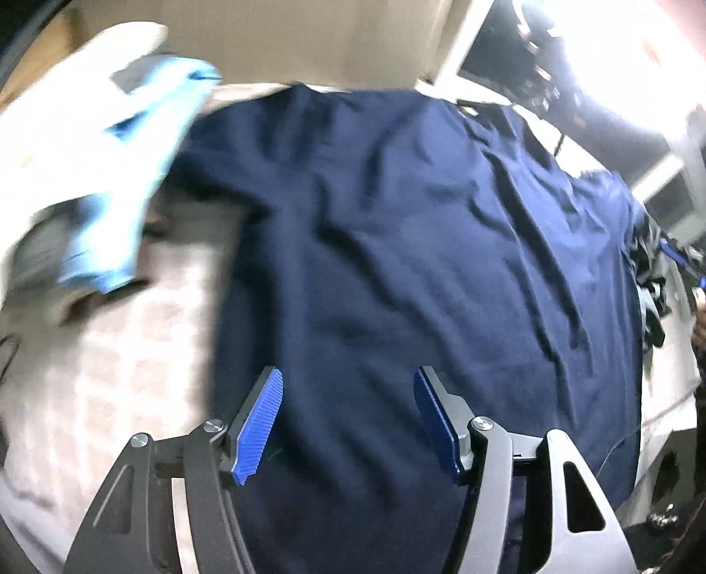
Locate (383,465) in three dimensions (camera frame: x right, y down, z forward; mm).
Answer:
(20, 103, 141)

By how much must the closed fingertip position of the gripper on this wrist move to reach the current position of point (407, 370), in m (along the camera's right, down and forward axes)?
(0.038, 0.014, 0.038)

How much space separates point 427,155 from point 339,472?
11.74 inches

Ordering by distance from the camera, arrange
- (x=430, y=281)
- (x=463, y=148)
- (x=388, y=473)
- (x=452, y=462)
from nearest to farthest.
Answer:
(x=452, y=462), (x=388, y=473), (x=430, y=281), (x=463, y=148)

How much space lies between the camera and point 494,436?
2.44 inches

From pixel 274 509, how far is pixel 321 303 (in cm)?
13.8

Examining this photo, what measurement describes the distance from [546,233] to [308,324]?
29.6cm

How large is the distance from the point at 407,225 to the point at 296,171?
0.357 feet

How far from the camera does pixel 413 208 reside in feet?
0.725

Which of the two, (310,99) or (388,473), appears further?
(310,99)

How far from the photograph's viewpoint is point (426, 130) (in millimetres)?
276

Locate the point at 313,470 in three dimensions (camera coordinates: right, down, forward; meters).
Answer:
(-0.022, 0.102, 0.134)

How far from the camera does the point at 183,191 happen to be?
0.662 ft

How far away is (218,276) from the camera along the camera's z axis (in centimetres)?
18.4

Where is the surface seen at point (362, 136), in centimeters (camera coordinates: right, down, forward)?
(1.3, -16.5, 24.7)

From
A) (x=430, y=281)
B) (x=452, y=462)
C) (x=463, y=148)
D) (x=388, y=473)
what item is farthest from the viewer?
(x=463, y=148)

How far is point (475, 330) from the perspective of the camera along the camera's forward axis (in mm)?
190

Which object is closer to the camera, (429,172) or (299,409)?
(299,409)

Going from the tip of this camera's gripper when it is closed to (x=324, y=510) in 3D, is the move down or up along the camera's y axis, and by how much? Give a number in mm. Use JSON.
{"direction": "down", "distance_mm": 92}

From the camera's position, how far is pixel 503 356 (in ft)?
0.608

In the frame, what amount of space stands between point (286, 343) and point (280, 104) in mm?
254

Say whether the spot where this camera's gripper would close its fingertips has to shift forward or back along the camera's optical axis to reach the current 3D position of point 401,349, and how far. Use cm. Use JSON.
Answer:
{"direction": "forward", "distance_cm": 4.3}

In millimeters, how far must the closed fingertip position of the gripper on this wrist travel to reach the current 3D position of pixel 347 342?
40

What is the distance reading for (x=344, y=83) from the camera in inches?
12.37

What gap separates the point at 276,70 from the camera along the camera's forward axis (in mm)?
287

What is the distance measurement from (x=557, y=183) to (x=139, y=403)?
1.909 ft

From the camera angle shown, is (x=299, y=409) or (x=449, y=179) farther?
(x=449, y=179)
